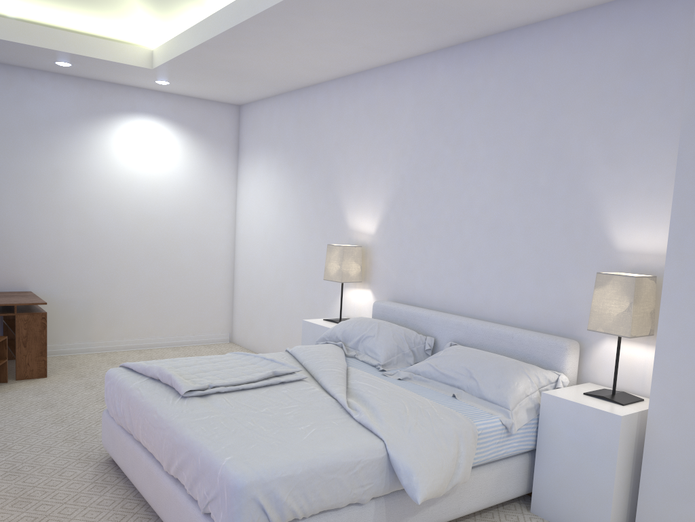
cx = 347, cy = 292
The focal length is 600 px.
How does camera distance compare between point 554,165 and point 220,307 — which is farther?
point 220,307

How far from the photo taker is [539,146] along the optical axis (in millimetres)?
3319

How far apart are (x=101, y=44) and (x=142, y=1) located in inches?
18.9

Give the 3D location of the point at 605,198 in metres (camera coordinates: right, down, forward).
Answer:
(1.29, -0.47, 3.02)

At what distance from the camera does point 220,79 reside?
16.8 ft

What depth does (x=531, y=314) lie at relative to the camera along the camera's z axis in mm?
3387

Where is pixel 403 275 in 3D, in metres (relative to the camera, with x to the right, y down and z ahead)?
(0.40, -0.13, 4.25)

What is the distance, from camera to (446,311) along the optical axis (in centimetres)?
392

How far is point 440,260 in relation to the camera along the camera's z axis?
3955mm

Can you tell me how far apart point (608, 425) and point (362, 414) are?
1062 millimetres

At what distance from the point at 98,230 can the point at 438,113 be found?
11.1 feet

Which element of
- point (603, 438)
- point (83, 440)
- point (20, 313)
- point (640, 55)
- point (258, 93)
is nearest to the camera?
point (603, 438)

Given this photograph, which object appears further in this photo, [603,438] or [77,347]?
[77,347]

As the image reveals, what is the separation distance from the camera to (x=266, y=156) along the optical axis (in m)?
5.82

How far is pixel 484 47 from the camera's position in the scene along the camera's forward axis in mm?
3615

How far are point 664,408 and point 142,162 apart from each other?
16.2 ft

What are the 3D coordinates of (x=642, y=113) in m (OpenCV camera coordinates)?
(1.40, -0.85, 2.86)

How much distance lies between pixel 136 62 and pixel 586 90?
3.48 metres

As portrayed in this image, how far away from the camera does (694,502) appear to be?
7.94ft

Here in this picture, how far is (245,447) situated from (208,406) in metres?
0.49

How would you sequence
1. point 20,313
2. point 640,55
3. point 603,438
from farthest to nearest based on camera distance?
1. point 20,313
2. point 640,55
3. point 603,438

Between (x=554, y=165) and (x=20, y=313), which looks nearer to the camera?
(x=554, y=165)

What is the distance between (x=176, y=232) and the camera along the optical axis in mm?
6023
